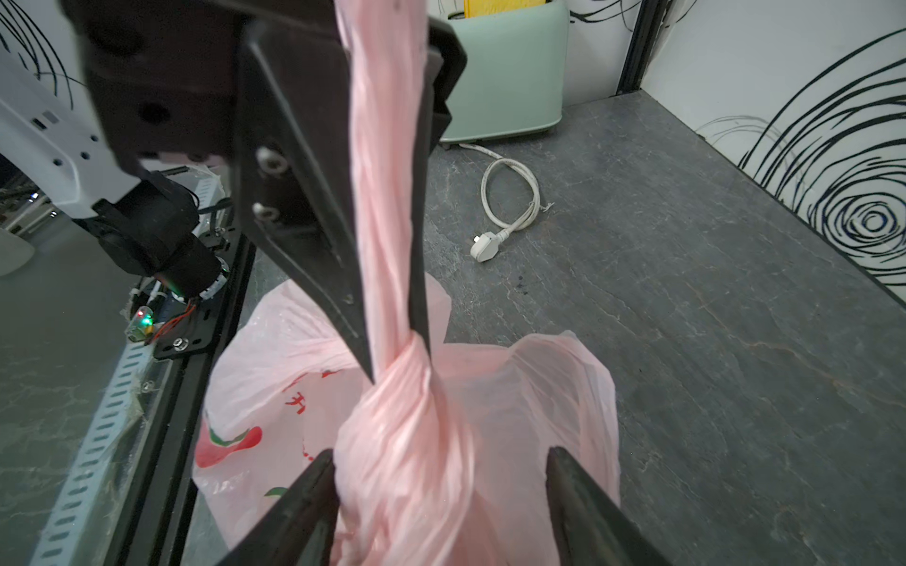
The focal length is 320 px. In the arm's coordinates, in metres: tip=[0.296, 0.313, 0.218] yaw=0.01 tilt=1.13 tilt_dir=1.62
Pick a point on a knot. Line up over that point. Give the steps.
Knot: at (406, 373)
Going straight down, the gripper lands at: (445, 462)
Offset right in the picture ≈ -0.006 m
Offset up in the picture ≈ 0.010 m
Picture right, in the arm's axes = (cos(yaw), sin(yaw)) = (cos(0.01), sin(0.01)) = (1.000, 0.010)
Picture up, in the arm's axes = (-sin(yaw), cos(yaw)) = (-0.010, 1.000)
Move = offset right × picture right + offset up × picture up = -0.006 × (1.000, 0.010) + 0.010 × (-0.010, 1.000) = (-0.006, 0.010) m
Target = tip + move = (0.296, 0.313) + (-0.006, 0.010) = (0.290, 0.323) m
Distance to move = √((-0.006)² + 0.010²) = 0.012 m
Lined up already (within 0.02 m)? 0.012 < 0.02, so yes
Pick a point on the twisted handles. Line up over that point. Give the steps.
Twisted handles: at (381, 197)
Going straight down, the gripper lands at: (445, 462)
Offset right in the picture ≈ -0.009 m
Offset up in the picture ≈ 0.037 m
Picture right, in the arm's axes = (cos(yaw), sin(yaw)) = (cos(0.01), sin(0.01)) = (1.000, 0.010)
Picture up, in the arm's axes = (-sin(yaw), cos(yaw)) = (-0.010, 1.000)
Move = offset right × picture right + offset up × picture up = -0.009 × (1.000, 0.010) + 0.037 × (-0.010, 1.000) = (-0.009, 0.037) m
Target = tip + move = (0.296, 0.313) + (-0.009, 0.037) = (0.287, 0.350) m
Distance to move = √((-0.009)² + 0.037²) = 0.038 m
Lined up already (within 0.02 m)? 0.038 ≥ 0.02, so no
